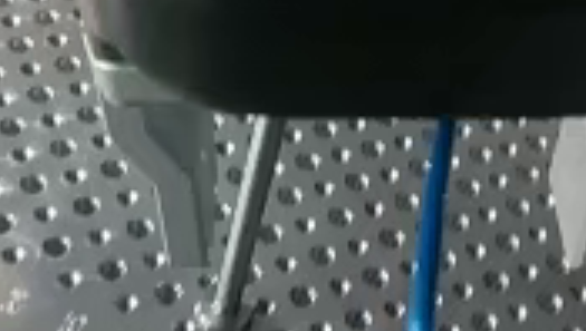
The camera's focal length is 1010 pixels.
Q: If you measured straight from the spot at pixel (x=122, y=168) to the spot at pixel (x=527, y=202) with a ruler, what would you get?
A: I'd say 15.3 cm.
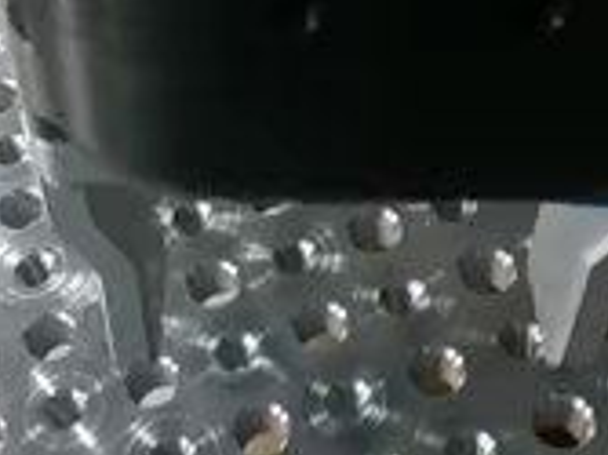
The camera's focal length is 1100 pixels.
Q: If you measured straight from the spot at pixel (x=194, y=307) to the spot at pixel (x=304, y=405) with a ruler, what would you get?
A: I'd say 2.6 cm.
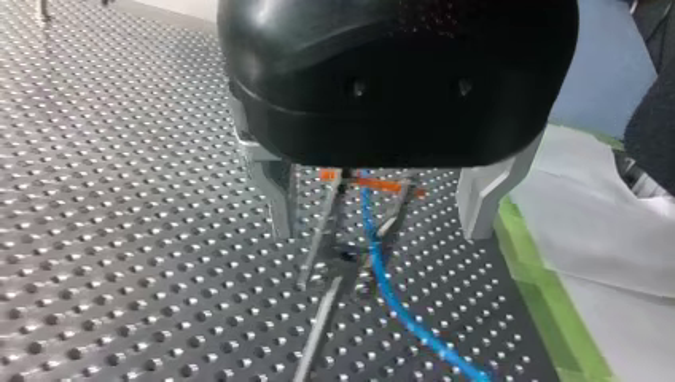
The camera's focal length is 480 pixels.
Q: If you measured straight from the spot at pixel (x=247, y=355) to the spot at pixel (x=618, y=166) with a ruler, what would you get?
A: I'd say 74.7 cm.
